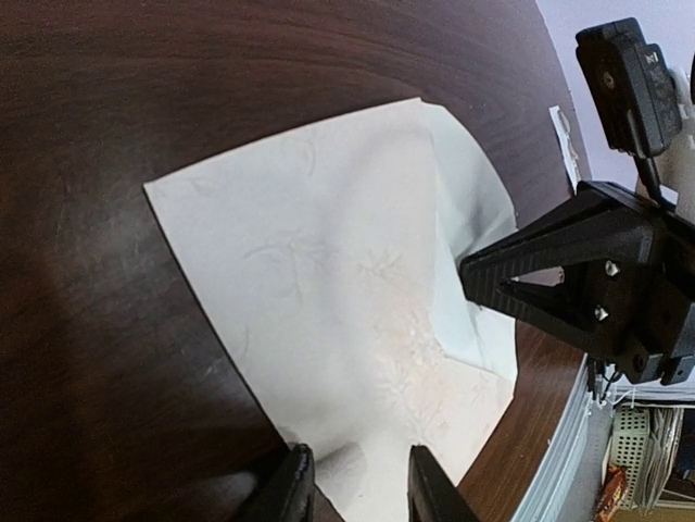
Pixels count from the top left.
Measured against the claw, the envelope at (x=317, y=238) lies left.
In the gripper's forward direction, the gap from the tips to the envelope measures 4 centimeters.
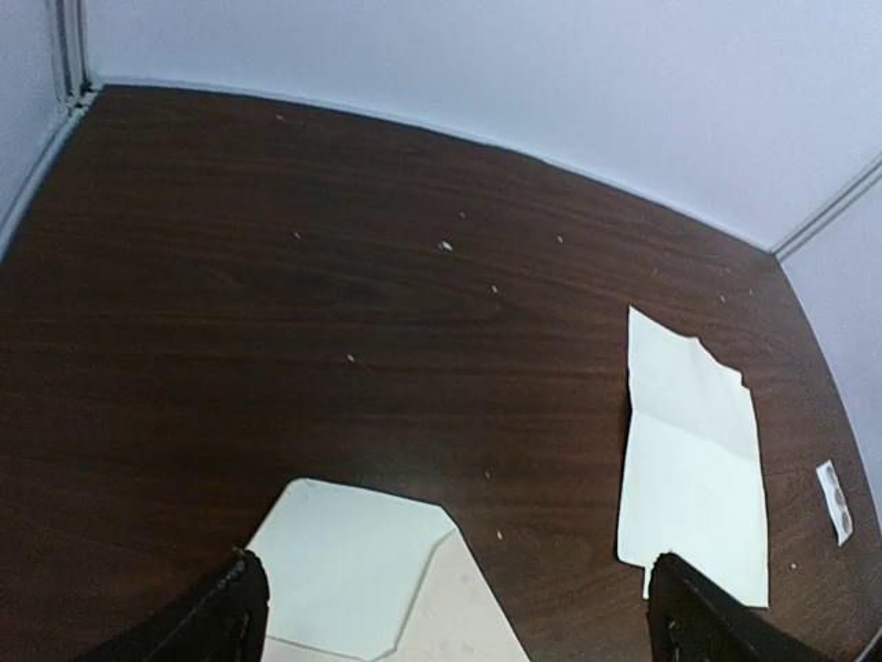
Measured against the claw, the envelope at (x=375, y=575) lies left.
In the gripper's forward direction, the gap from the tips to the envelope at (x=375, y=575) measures 10 centimeters.
